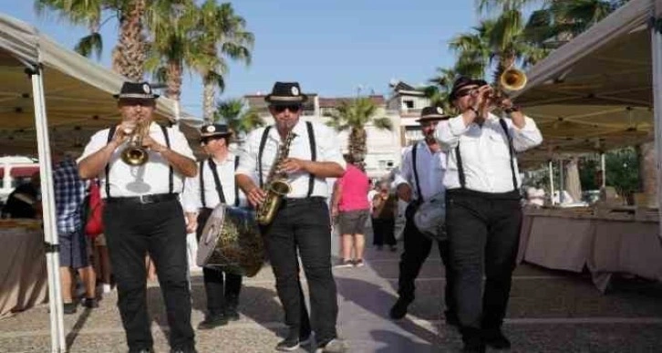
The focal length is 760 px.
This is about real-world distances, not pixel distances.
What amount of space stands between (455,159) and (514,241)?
26.6 inches

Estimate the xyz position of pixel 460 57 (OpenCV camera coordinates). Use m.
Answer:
(5.14, -4.76, 30.42)

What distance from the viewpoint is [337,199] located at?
38.1 feet

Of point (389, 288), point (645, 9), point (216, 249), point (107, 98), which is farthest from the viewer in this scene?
point (389, 288)

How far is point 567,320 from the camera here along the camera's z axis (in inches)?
244

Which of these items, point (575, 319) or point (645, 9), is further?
point (575, 319)

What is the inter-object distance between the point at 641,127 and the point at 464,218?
882 centimetres

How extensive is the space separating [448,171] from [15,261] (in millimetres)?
4834

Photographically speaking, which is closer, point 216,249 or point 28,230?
point 216,249

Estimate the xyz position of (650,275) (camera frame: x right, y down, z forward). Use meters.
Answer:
(3.07, 0.96, 7.34)

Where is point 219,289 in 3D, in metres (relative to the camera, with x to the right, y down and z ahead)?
(-0.96, 0.97, 6.57)

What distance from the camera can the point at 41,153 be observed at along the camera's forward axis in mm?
5086

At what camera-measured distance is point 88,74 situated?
5.92 meters

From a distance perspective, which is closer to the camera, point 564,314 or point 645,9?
point 645,9

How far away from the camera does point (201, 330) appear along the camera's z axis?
248 inches

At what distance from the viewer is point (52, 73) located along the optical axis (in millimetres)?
6016

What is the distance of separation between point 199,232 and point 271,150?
6.12 feet

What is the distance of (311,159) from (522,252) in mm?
6314

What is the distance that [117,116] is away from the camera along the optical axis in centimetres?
905

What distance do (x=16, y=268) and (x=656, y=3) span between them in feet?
20.8

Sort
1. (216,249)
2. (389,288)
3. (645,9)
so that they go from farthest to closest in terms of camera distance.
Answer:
(389,288)
(216,249)
(645,9)

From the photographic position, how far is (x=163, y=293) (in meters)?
5.11

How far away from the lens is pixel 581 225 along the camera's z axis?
885 cm
